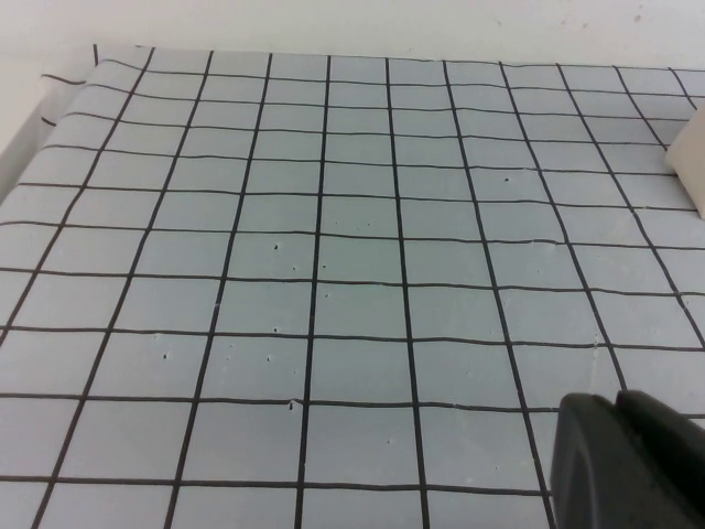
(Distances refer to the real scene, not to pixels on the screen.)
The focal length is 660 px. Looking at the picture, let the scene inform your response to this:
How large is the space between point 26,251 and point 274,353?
16.1 centimetres

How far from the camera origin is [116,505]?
268 mm

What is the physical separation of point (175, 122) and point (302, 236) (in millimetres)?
162

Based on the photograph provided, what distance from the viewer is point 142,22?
56.7 cm

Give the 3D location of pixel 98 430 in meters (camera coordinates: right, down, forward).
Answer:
(-0.109, 0.069, 0.293)

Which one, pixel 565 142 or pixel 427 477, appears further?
pixel 565 142

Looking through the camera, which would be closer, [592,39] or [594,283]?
[594,283]

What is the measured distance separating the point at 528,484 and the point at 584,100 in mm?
368

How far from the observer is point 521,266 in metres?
0.389

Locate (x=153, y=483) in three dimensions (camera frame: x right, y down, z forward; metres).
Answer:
(-0.080, 0.087, 0.276)

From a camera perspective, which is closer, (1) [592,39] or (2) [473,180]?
(2) [473,180]

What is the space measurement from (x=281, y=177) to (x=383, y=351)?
0.541 ft

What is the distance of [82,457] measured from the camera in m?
0.283

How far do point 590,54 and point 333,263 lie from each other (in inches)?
13.91

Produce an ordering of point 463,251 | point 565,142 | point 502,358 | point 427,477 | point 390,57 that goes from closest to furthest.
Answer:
point 427,477, point 502,358, point 463,251, point 565,142, point 390,57

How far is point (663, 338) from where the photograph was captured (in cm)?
35.1

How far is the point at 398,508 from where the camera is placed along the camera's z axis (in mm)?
272

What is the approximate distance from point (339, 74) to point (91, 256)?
28.1 cm

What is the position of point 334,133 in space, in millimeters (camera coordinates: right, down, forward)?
(-10, -104, 493)

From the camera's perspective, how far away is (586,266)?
1.284 ft

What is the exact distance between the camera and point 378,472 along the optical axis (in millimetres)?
284

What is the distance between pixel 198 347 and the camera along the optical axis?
1.085 feet

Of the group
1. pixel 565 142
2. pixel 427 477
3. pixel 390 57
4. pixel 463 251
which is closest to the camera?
pixel 427 477
